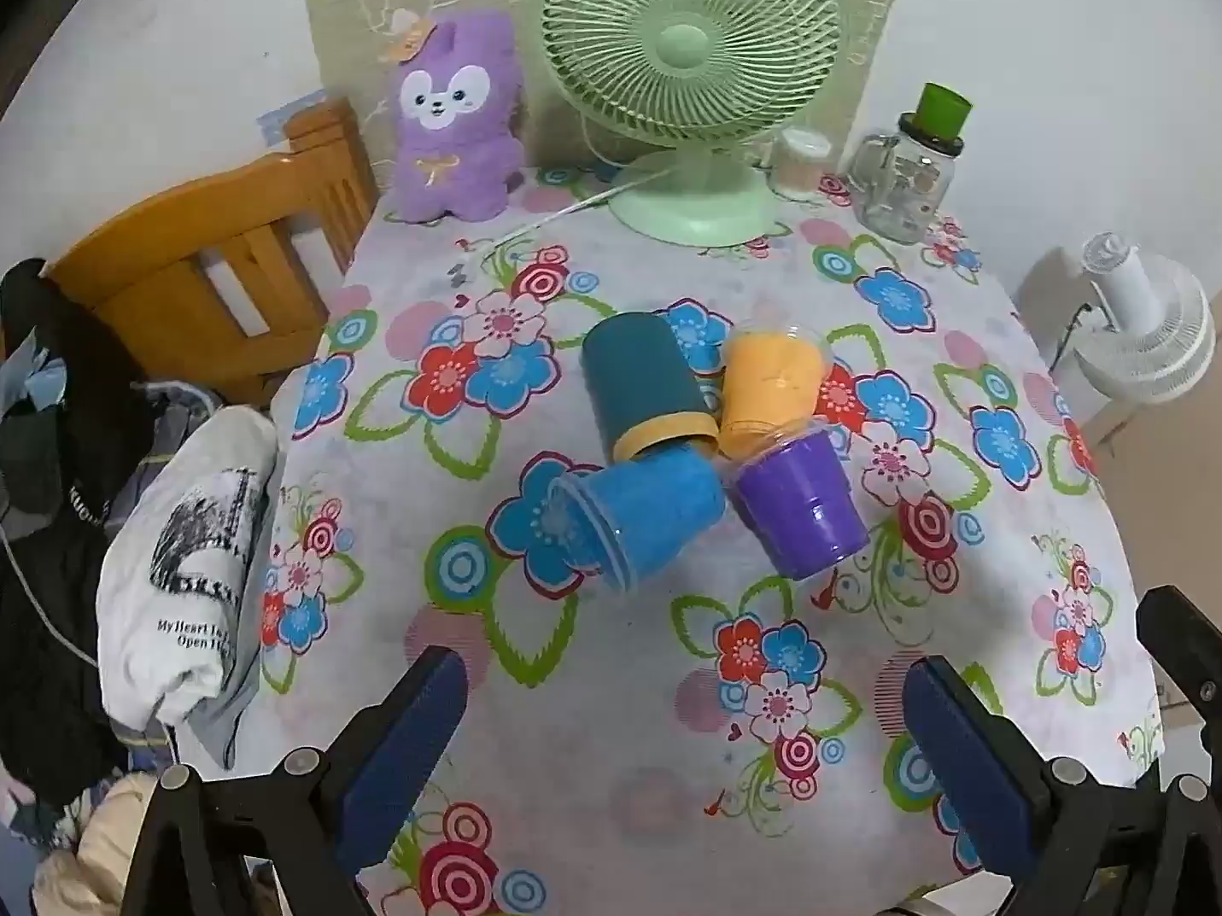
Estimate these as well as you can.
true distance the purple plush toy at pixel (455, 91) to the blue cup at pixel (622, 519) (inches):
16.7
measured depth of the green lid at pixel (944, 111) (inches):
14.0
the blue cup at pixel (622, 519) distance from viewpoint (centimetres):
26.1
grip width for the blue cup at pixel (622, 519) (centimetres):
6.0
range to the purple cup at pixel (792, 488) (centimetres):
28.4
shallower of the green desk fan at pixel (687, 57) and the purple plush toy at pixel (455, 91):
green desk fan
